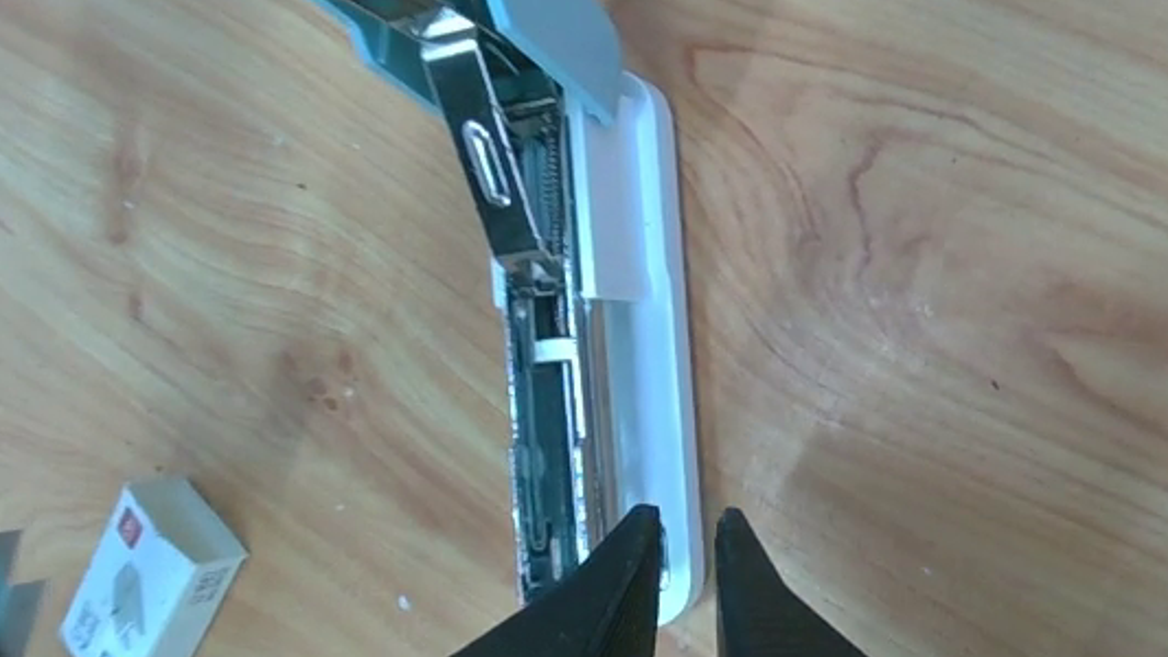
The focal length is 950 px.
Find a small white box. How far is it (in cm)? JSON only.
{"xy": [167, 557], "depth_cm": 22.9}
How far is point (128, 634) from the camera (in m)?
0.239
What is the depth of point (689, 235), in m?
0.181
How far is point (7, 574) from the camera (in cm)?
16.0
